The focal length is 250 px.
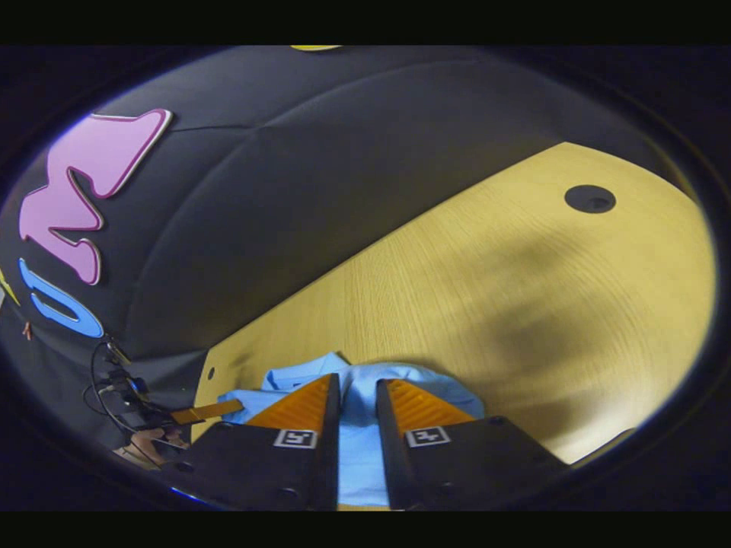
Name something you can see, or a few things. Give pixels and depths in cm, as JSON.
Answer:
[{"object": "black cloth wall", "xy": [289, 198], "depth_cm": 25.7}, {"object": "table", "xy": [510, 305], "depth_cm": 17.7}]

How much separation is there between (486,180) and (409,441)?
1.211ft

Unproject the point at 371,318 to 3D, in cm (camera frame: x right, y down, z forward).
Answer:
(0.8, 6.1, 28.6)

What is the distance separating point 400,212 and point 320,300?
20.1 centimetres

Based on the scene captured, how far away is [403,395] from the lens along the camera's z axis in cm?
10.9

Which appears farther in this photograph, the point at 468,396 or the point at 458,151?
the point at 458,151

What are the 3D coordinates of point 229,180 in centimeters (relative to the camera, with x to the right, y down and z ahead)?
(-14.3, -11.6, 21.2)

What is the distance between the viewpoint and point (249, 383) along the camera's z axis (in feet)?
1.235

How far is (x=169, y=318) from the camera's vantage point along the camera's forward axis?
356 millimetres

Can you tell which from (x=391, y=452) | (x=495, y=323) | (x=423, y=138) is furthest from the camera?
(x=423, y=138)

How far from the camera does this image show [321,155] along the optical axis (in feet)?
0.743

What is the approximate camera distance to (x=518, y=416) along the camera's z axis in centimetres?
11.2

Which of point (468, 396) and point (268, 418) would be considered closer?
point (268, 418)

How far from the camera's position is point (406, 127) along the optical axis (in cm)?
21.9

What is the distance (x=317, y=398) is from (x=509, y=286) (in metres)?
0.182

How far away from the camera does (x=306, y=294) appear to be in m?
0.431

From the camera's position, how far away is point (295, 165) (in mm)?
226

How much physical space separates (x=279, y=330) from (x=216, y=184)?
0.318 meters
